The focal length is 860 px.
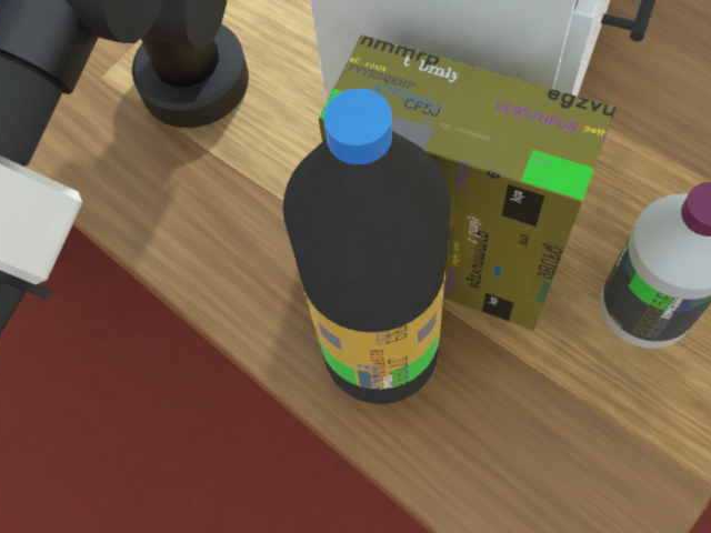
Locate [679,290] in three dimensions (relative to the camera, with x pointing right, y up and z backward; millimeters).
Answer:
(204, -15, -552)

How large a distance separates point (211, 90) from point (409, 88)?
0.885ft

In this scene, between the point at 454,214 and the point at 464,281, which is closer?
the point at 454,214

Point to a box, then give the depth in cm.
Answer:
(490, 167), 48.7 cm

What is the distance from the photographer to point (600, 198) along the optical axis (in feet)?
2.306

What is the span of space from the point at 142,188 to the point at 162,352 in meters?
0.837

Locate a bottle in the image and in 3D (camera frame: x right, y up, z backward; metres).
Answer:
(371,249), at (0.008, 0.008, -0.420)

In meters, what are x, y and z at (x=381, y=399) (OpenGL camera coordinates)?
(0.019, -0.097, -0.630)

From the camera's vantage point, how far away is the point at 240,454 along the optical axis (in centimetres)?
144.0

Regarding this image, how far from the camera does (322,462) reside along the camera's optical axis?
1.427 m

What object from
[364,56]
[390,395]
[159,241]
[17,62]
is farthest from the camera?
[159,241]

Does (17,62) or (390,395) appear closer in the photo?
(17,62)

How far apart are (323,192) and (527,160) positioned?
0.137 meters

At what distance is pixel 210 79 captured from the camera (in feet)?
2.407

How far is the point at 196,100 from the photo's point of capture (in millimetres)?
725

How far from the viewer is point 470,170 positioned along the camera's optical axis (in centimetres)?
49.2

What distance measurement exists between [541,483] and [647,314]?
0.456 ft

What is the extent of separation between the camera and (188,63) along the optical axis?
0.707 metres

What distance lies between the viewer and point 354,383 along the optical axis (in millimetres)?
607
